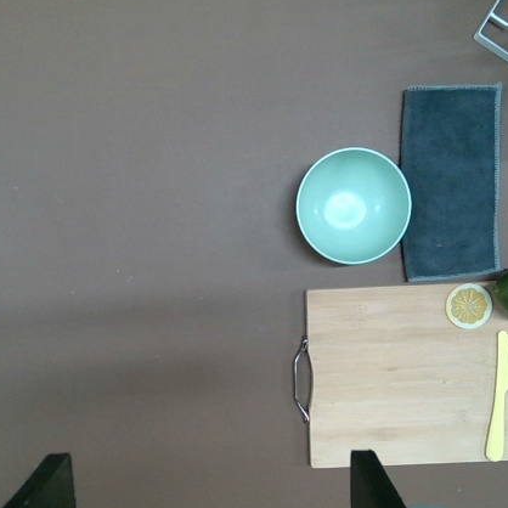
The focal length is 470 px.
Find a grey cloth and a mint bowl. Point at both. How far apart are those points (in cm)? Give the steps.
Grey cloth: pixel (449, 122), depth: about 58.0 cm
Mint bowl: pixel (354, 199), depth: about 58.0 cm
Gap across the image: about 15.3 cm
Depth gap = 58.0 - 58.0 = 0.0 cm
Distance = sqrt(gap across the image^2 + depth gap^2) = sqrt(15.3^2 + 0.0^2) = 15.3 cm
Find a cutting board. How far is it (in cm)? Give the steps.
Location: (402, 379)
Edge pixels: (432, 285), (438, 462)
Size in pixels = sqrt((438 - 432)^2 + (462 - 285)^2) = 177 px
True size: about 23.4 cm
Depth = focal length * true size / size in pixels = 470 * 23.4 / 177 = 62.1 cm
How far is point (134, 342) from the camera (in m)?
0.608
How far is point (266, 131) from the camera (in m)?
0.584
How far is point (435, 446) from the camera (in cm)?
61.1
